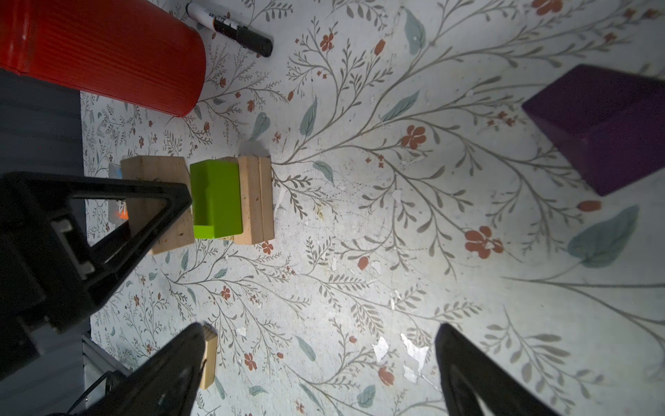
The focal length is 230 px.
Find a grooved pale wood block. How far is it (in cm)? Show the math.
Position in the image: (250, 237)
Opposite edges: (249, 156), (249, 244)
Span in pixels = 244 - 156 = 88 px
Physical span: about 7.4 cm
Depth = focal length * physical span / span in pixels = 230 * 7.4 / 88 = 19.3 cm
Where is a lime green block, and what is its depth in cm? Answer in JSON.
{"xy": [215, 176], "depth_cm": 18.9}
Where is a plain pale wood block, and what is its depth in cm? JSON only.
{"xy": [264, 161], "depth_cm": 22.3}
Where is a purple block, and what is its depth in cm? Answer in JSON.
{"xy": [596, 137], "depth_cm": 9.8}
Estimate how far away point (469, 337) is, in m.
0.147
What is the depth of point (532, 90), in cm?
12.8
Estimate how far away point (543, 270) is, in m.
0.128
